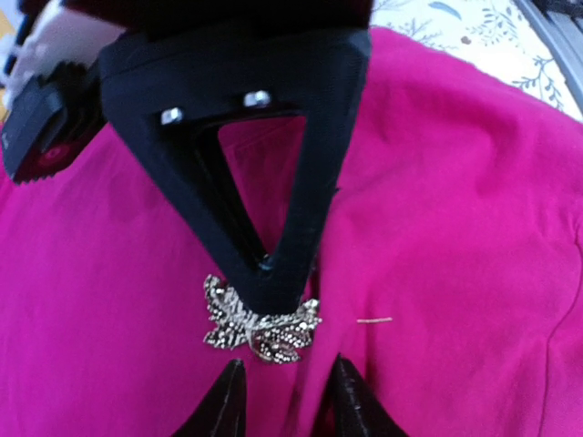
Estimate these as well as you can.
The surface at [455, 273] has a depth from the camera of 9.4 cm.
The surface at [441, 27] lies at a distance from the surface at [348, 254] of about 15.5 cm.
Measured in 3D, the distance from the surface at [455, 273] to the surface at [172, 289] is 10.7 cm.
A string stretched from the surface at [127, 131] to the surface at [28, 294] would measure 15.6 cm.
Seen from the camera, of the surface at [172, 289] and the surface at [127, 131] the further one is the surface at [172, 289].
